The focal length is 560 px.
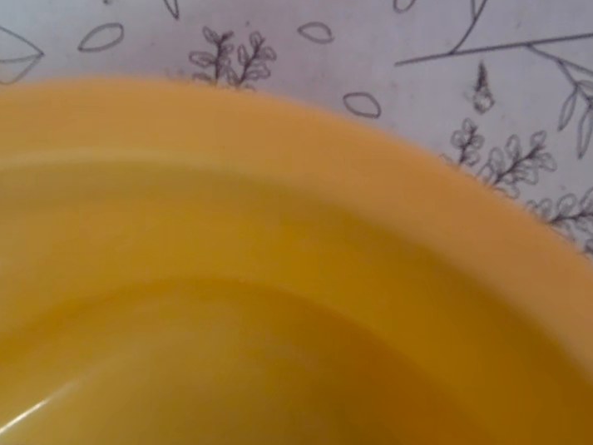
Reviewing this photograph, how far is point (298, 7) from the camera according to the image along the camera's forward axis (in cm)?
11.0

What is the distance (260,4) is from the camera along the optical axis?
109mm

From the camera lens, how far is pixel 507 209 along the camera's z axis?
10.7cm

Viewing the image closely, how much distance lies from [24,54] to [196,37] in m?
0.033

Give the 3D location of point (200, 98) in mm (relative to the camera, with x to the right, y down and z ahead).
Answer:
(-18, -21, 106)

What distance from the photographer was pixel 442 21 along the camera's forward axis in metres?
0.111

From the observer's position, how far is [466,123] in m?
0.109

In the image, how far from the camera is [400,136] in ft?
0.354

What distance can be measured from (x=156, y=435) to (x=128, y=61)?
65 millimetres

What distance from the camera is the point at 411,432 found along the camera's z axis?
3.86 inches

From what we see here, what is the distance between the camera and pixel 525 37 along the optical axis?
0.112 metres

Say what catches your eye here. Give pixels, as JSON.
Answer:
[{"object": "shallow yellow plastic tray", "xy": [245, 145]}]

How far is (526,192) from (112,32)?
0.269 feet

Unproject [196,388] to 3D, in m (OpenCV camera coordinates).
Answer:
(-0.018, 0.027, 0.095)

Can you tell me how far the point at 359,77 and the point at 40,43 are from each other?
0.060m
